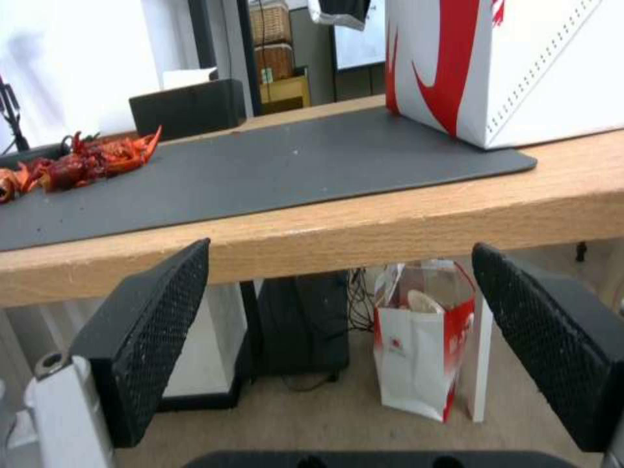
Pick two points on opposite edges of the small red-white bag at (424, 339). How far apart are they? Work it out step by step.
Physical span ~ 28.2 cm
Endpoints: (374, 338), (465, 341)
Span in the image = sqrt((465 - 374)**2 + (341 - 338)**2) = 91 px
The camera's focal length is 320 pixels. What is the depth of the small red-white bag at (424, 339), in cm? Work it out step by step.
Distance from the camera = focal length * physical span / span in the image = 320 * 28.2 / 91 = 99.2 cm
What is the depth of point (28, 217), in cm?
31.5
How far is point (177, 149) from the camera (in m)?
0.539
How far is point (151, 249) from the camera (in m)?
0.204
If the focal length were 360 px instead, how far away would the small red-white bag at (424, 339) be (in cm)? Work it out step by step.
Distance from the camera = focal length * physical span / span in the image = 360 * 28.2 / 91 = 111.6 cm
